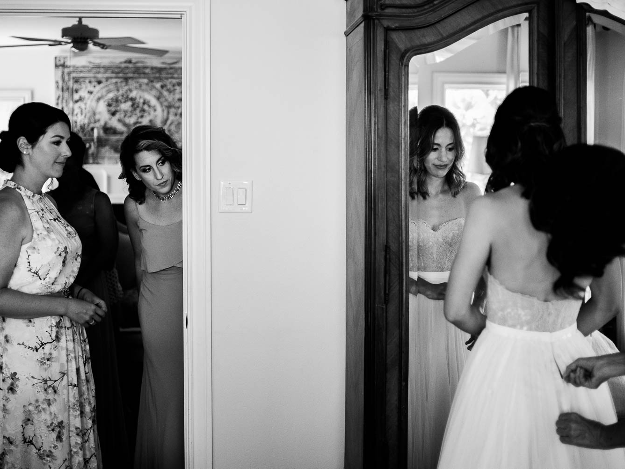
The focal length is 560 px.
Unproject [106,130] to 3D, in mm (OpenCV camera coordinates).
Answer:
(-1918, -964, 5160)

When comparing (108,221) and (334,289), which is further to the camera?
(108,221)

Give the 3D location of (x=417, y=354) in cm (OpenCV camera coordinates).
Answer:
(32, 37, 170)

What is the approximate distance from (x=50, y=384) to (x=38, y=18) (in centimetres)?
370

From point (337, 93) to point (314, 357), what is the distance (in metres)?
0.98

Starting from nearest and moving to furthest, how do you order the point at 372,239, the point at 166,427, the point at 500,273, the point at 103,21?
the point at 500,273 → the point at 372,239 → the point at 166,427 → the point at 103,21

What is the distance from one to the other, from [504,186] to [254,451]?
1337 mm

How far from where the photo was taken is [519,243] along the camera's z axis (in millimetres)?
1278

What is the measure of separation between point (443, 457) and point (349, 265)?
77cm

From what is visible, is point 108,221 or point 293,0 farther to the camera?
point 108,221

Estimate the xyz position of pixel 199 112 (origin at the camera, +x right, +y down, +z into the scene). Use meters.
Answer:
(-0.40, -0.44, 1.99)

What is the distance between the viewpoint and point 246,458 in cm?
207

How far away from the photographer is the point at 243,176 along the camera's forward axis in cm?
202

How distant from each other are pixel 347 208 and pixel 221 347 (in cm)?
69

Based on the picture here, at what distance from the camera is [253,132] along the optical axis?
2015 mm

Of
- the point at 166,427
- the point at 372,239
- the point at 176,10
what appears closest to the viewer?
the point at 372,239

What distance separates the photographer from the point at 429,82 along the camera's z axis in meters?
1.66

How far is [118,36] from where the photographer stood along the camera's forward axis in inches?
199

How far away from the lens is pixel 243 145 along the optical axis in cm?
201

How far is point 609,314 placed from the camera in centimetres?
154

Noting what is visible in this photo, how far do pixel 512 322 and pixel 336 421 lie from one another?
3.18 feet

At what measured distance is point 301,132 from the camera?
6.68 ft
